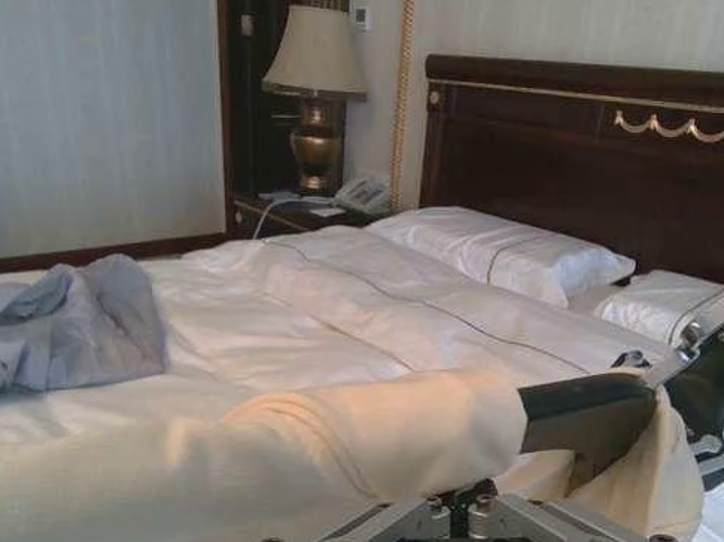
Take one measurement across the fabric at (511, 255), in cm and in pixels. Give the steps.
True size ~ 76.7 cm
Endpoints: (388, 218), (606, 284)
Size in the image = sqrt((606 - 388)**2 + (284 - 218)**2) = 228 px
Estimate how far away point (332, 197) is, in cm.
264.6
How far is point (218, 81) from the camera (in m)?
3.45
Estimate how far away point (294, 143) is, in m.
2.57
